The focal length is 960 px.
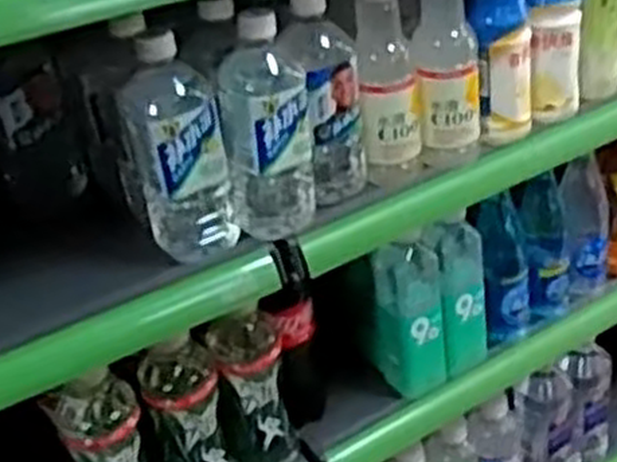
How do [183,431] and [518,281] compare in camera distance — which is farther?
[518,281]

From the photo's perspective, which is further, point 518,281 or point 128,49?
point 518,281

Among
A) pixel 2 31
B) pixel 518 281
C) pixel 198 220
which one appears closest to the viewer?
pixel 2 31

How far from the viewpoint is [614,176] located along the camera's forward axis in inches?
42.97

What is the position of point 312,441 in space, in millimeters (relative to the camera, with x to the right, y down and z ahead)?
(6, 223, 1020)

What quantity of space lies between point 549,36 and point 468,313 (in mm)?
307

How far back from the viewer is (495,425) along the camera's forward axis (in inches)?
46.04

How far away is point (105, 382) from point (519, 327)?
485 mm

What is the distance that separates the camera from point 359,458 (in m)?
1.027

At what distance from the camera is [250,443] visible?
95.4 cm

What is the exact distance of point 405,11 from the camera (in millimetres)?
875

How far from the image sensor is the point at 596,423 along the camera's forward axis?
1.261 metres

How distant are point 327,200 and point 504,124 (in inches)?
7.97

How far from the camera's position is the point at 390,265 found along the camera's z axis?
977mm

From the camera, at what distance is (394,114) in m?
0.881

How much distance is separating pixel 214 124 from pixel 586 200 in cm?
49.1

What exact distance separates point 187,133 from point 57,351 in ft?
0.655

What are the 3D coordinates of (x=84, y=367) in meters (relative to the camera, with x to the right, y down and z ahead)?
(-0.177, 0.109, 0.794)

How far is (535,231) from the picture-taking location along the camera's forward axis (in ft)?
3.502

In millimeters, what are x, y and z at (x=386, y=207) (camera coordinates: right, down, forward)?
(77, -23, 928)

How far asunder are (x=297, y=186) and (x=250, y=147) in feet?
0.226

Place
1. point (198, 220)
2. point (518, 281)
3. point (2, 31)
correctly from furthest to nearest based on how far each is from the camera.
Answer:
point (518, 281), point (198, 220), point (2, 31)
